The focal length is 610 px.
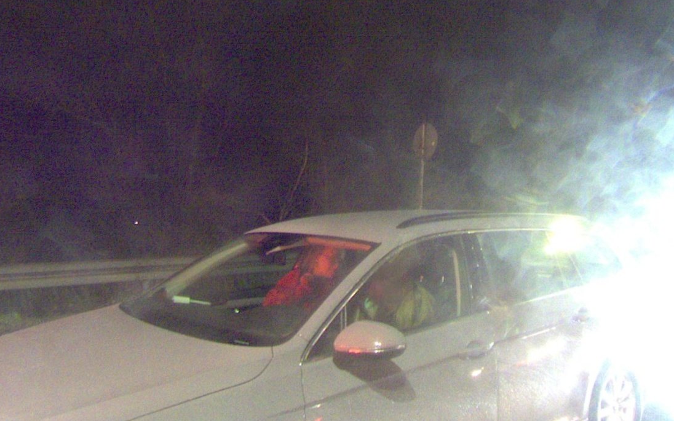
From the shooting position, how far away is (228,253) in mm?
3615

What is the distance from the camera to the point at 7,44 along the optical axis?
1393 cm

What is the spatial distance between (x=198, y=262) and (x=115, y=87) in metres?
14.4

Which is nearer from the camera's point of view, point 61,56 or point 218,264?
point 218,264

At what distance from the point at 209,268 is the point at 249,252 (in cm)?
36

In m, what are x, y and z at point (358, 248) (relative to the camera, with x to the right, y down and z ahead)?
(0.10, 0.18, 3.00)

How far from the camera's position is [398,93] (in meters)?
23.8

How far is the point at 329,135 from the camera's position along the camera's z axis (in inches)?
650

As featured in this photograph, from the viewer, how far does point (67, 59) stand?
1437 cm

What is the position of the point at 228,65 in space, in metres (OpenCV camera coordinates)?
(-2.99, -3.84, 16.70)

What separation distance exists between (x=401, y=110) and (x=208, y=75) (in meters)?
9.01

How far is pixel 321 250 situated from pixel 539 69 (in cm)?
2529

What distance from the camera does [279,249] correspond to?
10.3 feet

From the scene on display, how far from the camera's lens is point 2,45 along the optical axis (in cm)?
1392

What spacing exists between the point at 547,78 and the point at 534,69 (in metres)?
0.80

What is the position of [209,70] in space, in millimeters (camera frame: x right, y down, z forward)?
(-3494, -3695, 16611)

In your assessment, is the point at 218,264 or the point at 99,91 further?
the point at 99,91

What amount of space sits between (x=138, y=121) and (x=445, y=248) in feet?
53.6

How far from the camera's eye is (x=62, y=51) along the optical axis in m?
13.3

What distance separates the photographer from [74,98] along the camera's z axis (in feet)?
50.7
